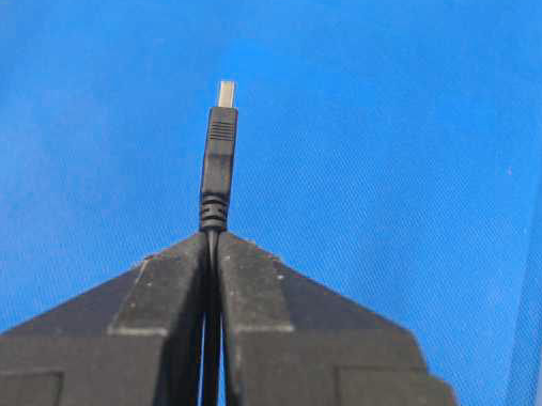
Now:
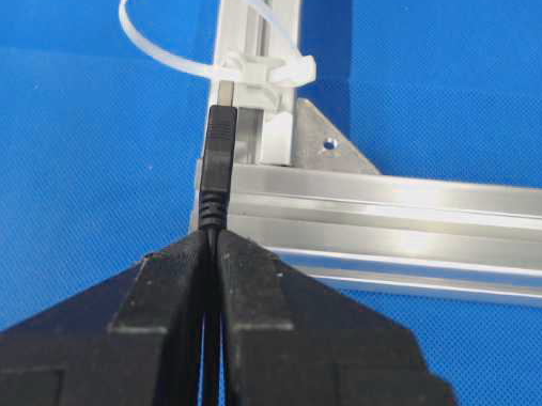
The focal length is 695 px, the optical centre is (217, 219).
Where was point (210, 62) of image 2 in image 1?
out of view
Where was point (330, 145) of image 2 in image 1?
out of view
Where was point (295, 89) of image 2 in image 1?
out of view
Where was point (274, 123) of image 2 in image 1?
out of view
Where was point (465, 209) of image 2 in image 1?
out of view
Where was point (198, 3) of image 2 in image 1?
out of view
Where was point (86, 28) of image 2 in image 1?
out of view
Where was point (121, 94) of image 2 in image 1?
out of view
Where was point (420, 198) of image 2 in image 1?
out of view
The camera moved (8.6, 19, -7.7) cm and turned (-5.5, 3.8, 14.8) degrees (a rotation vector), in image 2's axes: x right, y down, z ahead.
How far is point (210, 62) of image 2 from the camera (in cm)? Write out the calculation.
Match in image 1: out of view, so can't triangulate
Estimated depth: about 27.2 cm
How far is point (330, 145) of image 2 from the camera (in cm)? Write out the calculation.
Match in image 1: out of view, so can't triangulate
Estimated depth: about 23.3 cm
